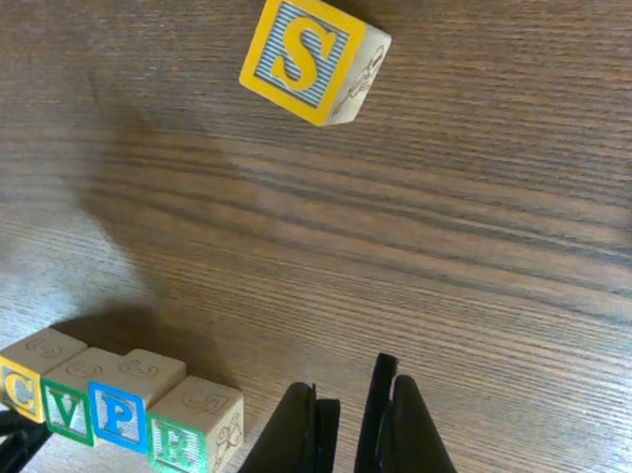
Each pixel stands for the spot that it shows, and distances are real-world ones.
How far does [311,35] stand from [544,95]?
7.2 centimetres

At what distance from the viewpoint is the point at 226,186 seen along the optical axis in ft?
0.626

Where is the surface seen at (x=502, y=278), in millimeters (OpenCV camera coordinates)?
(63, 14, 161)

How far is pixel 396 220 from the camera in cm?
16.9

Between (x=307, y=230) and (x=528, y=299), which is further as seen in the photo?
(x=307, y=230)

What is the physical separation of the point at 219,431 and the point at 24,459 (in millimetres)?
114

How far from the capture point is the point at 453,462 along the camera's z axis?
186 millimetres

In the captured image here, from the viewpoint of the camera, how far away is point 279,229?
18.7cm

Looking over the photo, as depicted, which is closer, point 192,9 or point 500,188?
point 500,188

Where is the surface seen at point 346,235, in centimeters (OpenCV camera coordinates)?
(1.1, -0.1, 17.7)

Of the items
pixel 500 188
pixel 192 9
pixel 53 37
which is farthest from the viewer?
pixel 53 37

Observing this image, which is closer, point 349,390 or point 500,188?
point 500,188

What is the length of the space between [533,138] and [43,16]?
0.202 meters

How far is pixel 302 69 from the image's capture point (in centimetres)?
13.5

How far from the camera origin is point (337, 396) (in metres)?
0.198

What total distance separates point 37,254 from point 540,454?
0.804ft

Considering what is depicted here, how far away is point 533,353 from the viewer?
6.44 inches

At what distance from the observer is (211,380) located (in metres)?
0.221

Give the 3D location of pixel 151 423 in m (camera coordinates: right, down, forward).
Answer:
(-0.069, 0.079, 0.200)

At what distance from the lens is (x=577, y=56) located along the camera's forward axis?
0.136m

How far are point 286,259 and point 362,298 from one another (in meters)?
0.034

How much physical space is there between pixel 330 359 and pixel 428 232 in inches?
2.67

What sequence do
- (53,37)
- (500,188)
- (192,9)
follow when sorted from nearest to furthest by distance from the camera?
(500,188) < (192,9) < (53,37)
